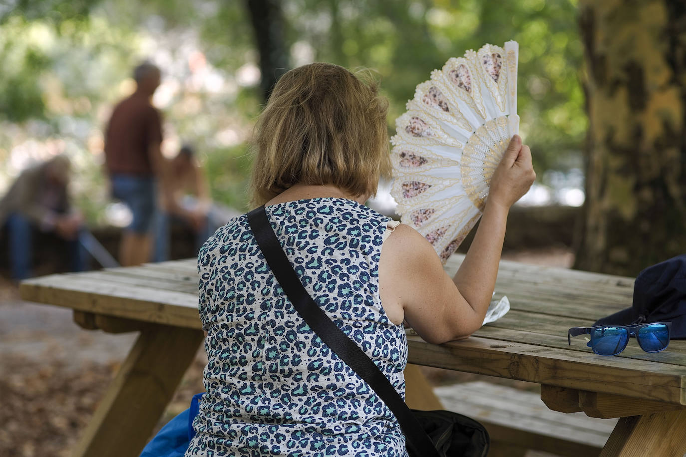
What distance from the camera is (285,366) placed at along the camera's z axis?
2.74 metres

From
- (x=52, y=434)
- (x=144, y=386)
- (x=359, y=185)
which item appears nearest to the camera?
(x=359, y=185)

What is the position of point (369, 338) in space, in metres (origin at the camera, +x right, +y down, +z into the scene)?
(0.05, 0.21, 2.76)

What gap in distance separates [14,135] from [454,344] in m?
22.7

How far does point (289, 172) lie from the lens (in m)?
3.09

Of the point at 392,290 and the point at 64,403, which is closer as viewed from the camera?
the point at 392,290

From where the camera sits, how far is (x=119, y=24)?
27047 mm

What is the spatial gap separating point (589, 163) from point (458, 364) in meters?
5.84

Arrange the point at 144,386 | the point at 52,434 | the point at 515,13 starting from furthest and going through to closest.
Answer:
the point at 515,13, the point at 52,434, the point at 144,386

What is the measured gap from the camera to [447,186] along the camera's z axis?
3543mm

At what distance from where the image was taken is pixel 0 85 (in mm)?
19078

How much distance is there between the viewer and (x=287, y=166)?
306 centimetres

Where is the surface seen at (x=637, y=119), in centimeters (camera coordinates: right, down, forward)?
(166, -62, 815)

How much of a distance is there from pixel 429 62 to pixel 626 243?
9.82m

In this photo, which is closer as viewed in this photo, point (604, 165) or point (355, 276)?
point (355, 276)

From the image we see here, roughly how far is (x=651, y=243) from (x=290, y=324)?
565 cm

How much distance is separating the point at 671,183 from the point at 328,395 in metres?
5.60

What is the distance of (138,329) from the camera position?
4883 mm

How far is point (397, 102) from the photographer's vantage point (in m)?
18.4

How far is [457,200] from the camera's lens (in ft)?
11.6

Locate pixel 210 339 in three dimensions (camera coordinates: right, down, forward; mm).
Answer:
(-279, 234, 3045)

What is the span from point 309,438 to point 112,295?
1.79 meters

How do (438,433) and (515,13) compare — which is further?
(515,13)
